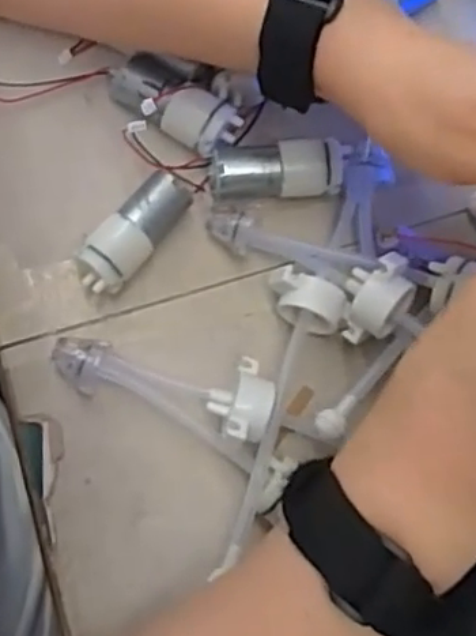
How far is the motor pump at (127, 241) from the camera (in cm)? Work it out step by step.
Edges: (185, 179), (84, 288)
Real span ≈ 6.9 cm
Apparent span = √((185 - 84)² + (288 - 179)²) = 149 px
Focal length ≈ 780 px
Distance = focal length · real span / apparent span = 780 · 6.9 / 149 = 36.1 cm
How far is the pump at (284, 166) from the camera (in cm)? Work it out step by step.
Edges: (208, 171), (345, 169)
Real span ≈ 6.5 cm
Apparent span = √((345 - 208)² + (171 - 169)²) = 137 px
Distance = focal length · real span / apparent span = 780 · 6.5 / 137 = 37.0 cm
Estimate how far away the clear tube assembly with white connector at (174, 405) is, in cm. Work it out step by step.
Edges: (52, 349), (253, 450)
Real span ≈ 9.8 cm
Apparent span = √((253 - 52)² + (450 - 349)²) = 225 px
Distance = focal length · real span / apparent span = 780 · 9.8 / 225 = 34.0 cm
